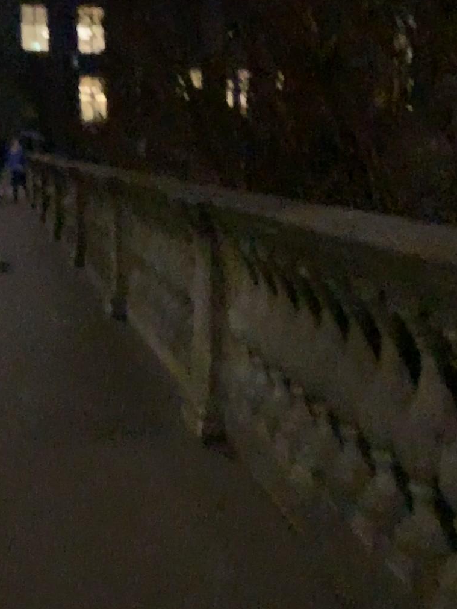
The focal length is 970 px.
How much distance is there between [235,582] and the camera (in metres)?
2.94

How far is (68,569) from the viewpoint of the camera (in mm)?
3048

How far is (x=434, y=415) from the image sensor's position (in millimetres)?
2396

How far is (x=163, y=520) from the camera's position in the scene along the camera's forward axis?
3.44 metres

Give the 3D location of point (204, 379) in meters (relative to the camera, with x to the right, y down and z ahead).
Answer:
(-0.11, 0.35, 4.48)

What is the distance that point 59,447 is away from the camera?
4.25m

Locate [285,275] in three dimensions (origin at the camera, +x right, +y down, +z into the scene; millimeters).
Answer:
(201, -100, 3442)

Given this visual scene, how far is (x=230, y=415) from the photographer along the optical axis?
4136 mm

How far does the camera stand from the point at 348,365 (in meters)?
2.98

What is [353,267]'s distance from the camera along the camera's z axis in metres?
2.60

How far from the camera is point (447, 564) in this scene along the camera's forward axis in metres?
2.32
